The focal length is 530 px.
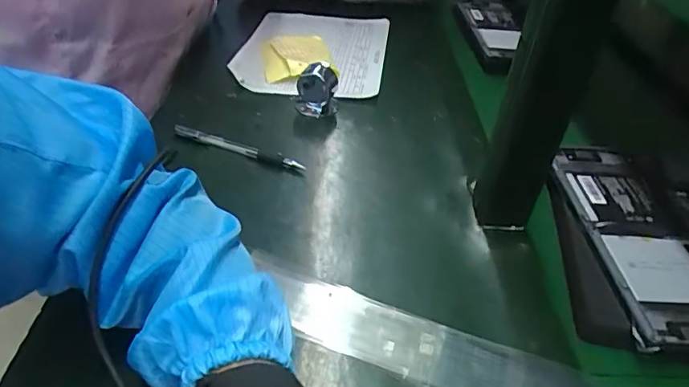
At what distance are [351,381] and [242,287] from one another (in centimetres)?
11.7

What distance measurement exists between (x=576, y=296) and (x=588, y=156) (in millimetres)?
210

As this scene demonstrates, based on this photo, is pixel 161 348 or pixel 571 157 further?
pixel 571 157

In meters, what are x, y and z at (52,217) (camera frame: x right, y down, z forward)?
(-0.165, 0.014, 0.299)

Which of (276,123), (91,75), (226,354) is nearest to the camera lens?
(226,354)

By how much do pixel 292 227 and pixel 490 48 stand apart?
1.725ft

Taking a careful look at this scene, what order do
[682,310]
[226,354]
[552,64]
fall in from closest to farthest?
[226,354] < [682,310] < [552,64]

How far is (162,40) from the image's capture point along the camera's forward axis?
35.03 inches

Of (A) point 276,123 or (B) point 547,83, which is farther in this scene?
(B) point 547,83

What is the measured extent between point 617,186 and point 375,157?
0.811 ft

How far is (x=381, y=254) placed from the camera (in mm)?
460

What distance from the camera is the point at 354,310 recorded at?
40.3 cm

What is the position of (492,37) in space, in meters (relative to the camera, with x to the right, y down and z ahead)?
(0.249, -0.262, 0.885)

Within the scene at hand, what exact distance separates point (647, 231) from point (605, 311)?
0.399 ft

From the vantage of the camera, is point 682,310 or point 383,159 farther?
point 383,159

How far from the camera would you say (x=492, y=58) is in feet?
2.70

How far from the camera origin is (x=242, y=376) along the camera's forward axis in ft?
0.85

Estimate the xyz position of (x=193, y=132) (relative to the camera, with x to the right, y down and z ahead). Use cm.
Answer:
(-16.8, -6.9, 59.0)

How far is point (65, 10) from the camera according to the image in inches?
35.62

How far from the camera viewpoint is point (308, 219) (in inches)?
19.29

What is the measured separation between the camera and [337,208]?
509 mm

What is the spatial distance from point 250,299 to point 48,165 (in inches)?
5.26

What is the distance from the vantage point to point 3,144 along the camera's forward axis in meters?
0.27
